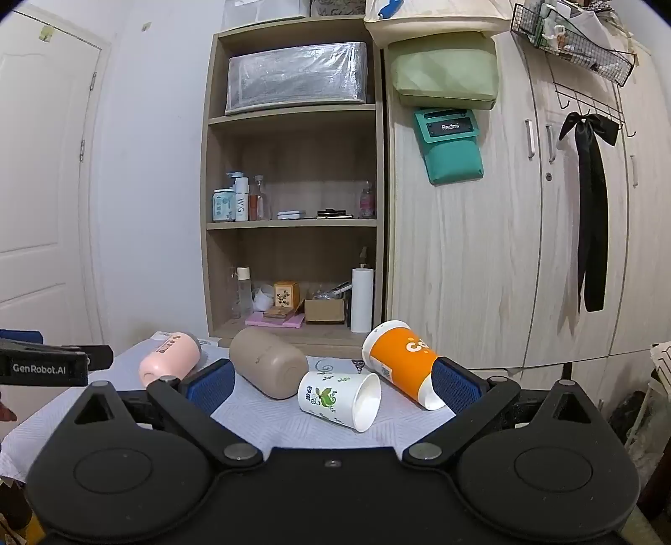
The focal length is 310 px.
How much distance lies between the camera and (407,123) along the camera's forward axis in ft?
2.05

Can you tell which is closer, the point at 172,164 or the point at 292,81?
the point at 292,81

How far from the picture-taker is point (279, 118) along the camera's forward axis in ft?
2.46

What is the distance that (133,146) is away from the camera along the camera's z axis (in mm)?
1104

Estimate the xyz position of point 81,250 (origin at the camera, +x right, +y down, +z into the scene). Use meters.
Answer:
(-1.186, -0.192, 1.141)

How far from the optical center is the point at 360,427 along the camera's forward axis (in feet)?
1.07

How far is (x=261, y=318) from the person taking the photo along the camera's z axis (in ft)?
3.09

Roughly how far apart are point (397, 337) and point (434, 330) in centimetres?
33.0

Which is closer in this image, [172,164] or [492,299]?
[492,299]

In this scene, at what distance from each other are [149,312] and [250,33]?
120.4 centimetres

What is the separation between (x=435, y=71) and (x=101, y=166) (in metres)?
1.47

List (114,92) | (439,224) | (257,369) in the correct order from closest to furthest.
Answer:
1. (257,369)
2. (439,224)
3. (114,92)

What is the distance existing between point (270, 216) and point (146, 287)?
70.5 cm

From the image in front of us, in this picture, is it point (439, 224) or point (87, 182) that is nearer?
point (439, 224)

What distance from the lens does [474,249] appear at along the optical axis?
66.9cm

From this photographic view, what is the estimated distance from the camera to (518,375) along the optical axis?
28.32 inches

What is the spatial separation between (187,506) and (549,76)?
1.00m

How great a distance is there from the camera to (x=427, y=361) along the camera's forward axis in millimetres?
379

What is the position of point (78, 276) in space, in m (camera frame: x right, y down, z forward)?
(-1.200, -0.068, 1.137)

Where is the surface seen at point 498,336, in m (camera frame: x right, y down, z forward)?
(0.420, 0.114, 0.703)

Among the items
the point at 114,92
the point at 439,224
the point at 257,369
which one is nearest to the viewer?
the point at 257,369

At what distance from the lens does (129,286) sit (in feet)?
4.12

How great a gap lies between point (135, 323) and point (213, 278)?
2.548 feet
